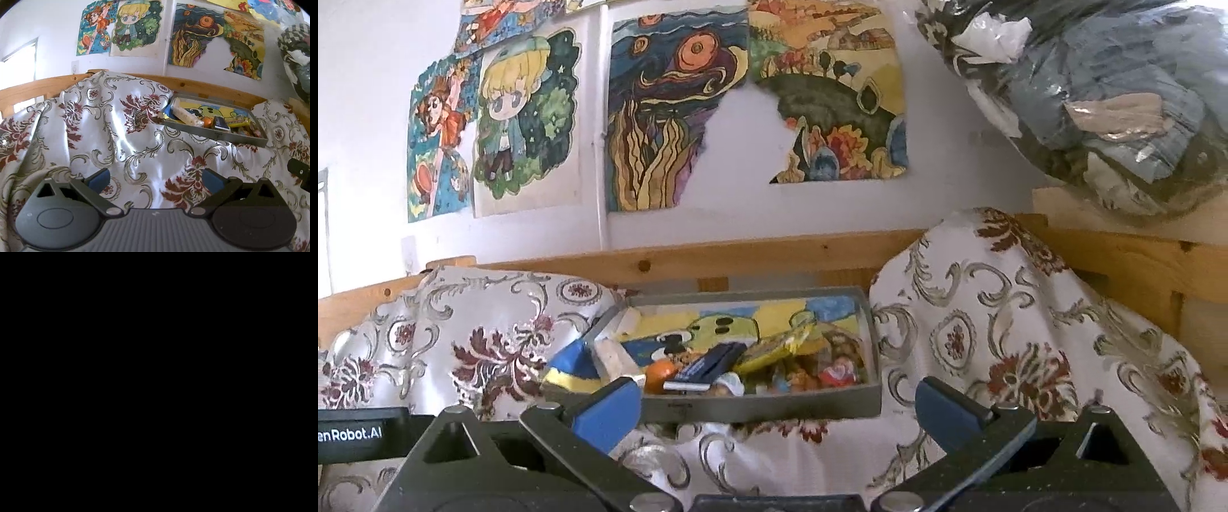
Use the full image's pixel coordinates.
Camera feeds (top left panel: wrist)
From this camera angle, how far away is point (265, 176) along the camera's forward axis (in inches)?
12.53

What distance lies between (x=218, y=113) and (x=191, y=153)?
295 millimetres

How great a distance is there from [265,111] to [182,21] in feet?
1.929

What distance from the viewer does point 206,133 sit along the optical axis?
40.5 centimetres

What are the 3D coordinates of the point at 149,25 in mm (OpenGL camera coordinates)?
(-34, 561, -584)

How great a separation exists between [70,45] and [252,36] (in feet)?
3.568

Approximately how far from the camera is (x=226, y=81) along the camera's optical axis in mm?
648

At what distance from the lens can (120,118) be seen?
38.9 cm

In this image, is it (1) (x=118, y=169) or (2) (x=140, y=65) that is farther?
(2) (x=140, y=65)

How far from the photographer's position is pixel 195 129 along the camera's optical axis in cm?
40.8

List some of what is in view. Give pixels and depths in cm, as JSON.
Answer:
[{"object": "pale wrapped bar", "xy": [187, 116], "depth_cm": 44.7}, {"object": "floral cloth", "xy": [108, 124], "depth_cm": 35.6}, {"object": "grey metal tin", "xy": [219, 136], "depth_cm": 39.9}, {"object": "dark packet", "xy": [221, 123], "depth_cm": 42.1}, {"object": "yellow packet", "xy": [237, 122], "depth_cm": 43.1}, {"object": "wooden rail", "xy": [213, 90], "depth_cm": 61.8}]

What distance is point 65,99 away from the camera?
0.349 meters

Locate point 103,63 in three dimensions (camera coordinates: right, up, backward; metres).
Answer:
(-0.296, 0.397, -0.694)

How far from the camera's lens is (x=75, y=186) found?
7.5 centimetres

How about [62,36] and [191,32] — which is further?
[62,36]

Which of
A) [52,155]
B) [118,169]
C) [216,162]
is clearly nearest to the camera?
[52,155]

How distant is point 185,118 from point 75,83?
476 mm

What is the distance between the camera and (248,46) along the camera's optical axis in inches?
21.38
